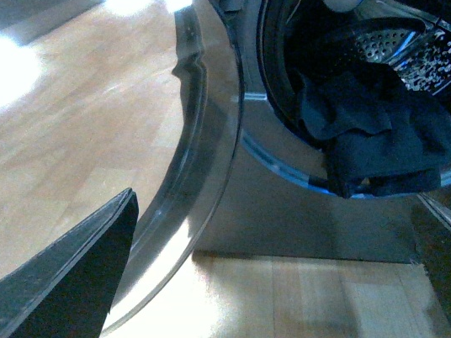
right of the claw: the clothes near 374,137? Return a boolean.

True

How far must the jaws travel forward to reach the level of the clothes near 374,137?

34.9 centimeters

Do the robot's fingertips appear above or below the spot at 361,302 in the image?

Above

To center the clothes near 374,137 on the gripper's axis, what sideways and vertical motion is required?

Right: 18.7 centimeters, down: 17.4 centimeters

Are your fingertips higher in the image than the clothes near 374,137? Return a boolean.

False

